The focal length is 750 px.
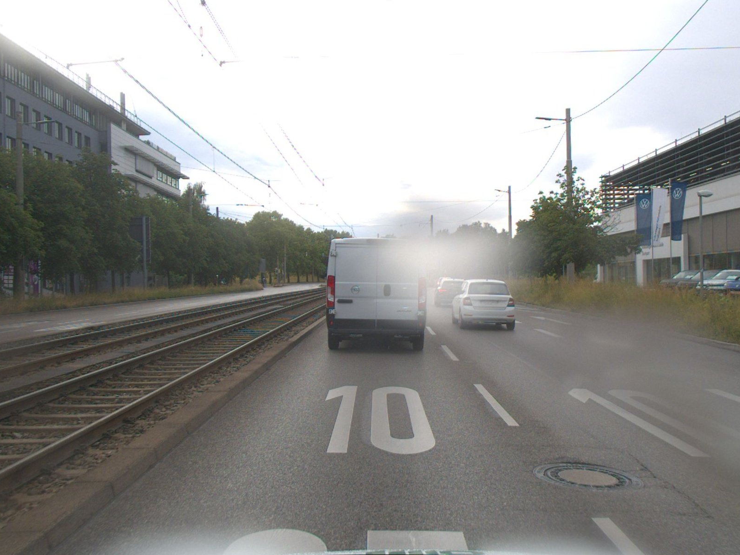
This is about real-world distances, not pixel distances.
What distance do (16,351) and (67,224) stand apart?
34837mm

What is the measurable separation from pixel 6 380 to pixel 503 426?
7822 mm

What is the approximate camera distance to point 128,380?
11359mm

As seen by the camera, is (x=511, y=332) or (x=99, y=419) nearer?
(x=99, y=419)

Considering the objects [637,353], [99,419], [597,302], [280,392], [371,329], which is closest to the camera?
[99,419]

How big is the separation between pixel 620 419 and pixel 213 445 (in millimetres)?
4378

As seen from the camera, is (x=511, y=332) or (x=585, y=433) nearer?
(x=585, y=433)

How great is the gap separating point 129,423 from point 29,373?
5387 millimetres

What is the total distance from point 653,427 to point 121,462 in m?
5.30

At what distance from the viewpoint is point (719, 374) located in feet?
39.7

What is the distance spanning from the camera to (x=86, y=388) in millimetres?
10449

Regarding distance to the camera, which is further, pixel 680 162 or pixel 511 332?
pixel 680 162

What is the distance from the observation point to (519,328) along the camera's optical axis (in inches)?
868

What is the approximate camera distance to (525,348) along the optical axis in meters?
16.1

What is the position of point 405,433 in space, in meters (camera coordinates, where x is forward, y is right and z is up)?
(7.30, 0.35, -1.45)

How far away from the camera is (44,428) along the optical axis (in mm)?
7869

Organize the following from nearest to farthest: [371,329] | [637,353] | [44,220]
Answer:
[371,329] → [637,353] → [44,220]

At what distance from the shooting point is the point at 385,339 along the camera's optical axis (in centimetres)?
1469

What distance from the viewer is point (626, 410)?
28.5ft

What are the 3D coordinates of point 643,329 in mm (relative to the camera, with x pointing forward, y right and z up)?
(22609, 8330, -1501)

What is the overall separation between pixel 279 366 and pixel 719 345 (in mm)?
10920

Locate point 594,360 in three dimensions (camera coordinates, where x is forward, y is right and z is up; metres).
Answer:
(14.13, 4.27, -1.50)

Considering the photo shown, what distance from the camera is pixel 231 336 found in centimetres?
1924
